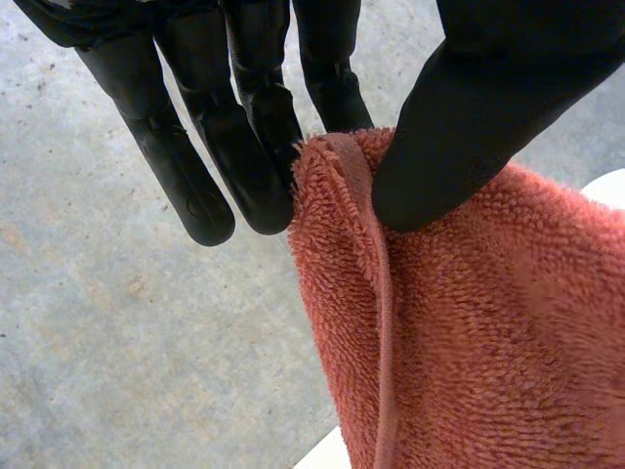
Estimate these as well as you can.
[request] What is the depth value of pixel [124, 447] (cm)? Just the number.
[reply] 60.6
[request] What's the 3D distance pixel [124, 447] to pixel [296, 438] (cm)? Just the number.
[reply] 27.8
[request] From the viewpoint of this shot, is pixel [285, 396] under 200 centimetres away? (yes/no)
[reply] Yes
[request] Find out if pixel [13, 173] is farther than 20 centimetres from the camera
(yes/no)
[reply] Yes
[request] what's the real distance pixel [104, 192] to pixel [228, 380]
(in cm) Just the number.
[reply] 37.9
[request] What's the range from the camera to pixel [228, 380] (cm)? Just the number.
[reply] 65.1
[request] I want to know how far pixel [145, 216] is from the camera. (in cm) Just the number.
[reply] 65.1
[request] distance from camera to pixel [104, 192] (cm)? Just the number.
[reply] 64.0
